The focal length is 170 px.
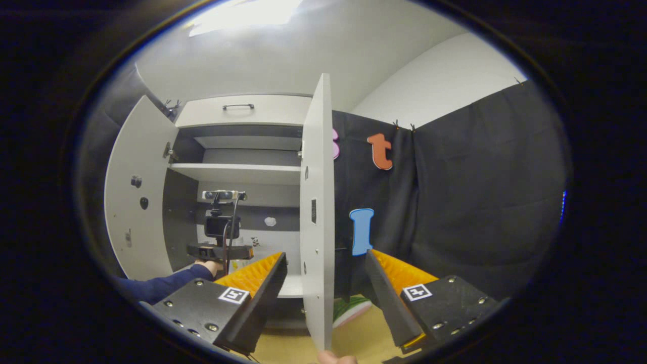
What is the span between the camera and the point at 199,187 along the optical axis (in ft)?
2.054

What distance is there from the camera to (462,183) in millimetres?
662

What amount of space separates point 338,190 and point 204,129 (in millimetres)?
742

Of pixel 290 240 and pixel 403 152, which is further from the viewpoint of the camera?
pixel 403 152

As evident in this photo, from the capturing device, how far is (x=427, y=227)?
0.845m

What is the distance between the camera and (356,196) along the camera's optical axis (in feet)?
3.038

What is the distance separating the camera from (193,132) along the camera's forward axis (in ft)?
1.444

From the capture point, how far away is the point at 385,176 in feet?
3.205

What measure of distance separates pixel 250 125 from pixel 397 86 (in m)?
1.540

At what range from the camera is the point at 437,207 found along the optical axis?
806 mm

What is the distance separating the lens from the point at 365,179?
94.3 centimetres

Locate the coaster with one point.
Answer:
(352,309)

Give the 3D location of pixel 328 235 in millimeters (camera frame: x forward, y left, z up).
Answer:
(197, -5, -71)

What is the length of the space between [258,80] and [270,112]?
1.512 metres

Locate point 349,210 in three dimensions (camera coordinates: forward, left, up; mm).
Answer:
(913, -141, -159)

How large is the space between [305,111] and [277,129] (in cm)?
12.3

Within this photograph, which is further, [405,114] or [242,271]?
[405,114]

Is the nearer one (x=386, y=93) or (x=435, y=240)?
(x=435, y=240)
